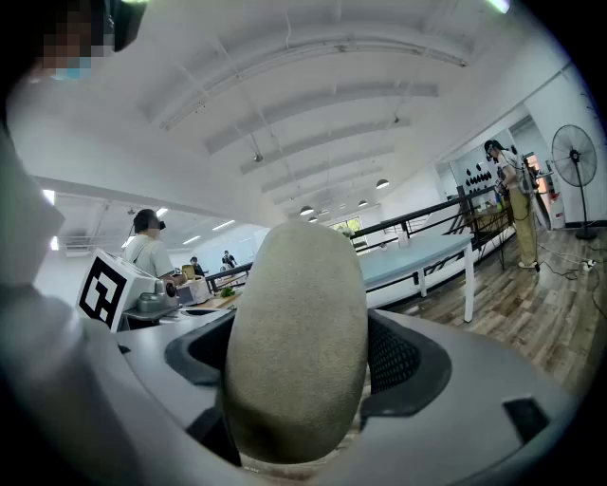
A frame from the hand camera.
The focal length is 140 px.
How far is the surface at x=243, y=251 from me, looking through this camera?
602cm.
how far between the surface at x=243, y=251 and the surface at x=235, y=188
310cm.
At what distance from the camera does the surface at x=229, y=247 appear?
595cm.
